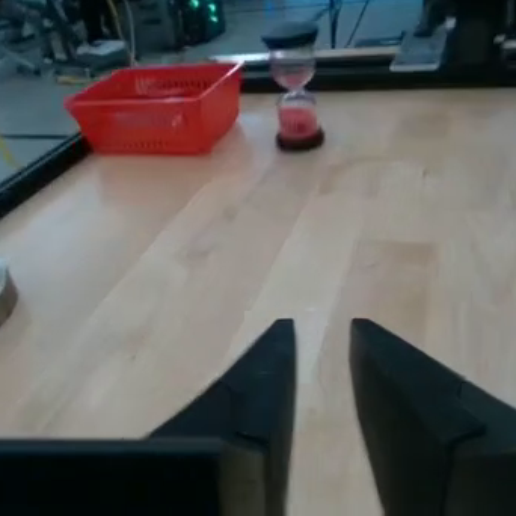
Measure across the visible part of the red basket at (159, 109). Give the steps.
Physical size ≈ 16.4 cm
Edge pixels: (67, 109), (237, 109)
Size in pixels = 237 − 67 = 170 px
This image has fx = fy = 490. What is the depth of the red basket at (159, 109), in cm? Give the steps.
Depth = focal length × physical size / size in pixels = 490 × 16.4 / 170 = 47.3 cm
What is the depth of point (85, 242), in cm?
35.9
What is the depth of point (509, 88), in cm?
48.5
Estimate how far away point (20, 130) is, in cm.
308.2
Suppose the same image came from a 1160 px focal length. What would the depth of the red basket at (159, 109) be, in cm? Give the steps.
Depth = focal length × physical size / size in pixels = 1160 × 16.4 / 170 = 111.9 cm
